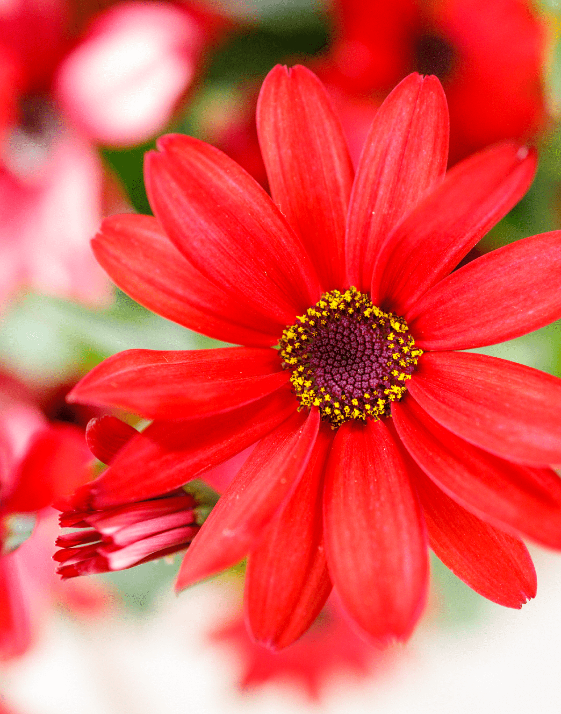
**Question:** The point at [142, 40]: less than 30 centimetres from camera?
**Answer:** Yes

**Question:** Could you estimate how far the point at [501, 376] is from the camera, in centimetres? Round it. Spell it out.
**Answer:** Nine centimetres

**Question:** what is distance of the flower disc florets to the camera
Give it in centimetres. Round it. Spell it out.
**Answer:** Ten centimetres

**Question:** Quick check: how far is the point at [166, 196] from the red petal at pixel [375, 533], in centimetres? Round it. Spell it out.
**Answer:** Three centimetres

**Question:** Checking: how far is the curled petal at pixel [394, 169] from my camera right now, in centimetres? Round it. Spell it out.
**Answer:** Nine centimetres

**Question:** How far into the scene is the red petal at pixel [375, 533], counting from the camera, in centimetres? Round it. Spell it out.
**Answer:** Nine centimetres

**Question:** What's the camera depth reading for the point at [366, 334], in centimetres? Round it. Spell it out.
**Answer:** Ten centimetres

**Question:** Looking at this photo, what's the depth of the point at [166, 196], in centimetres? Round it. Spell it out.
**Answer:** Nine centimetres

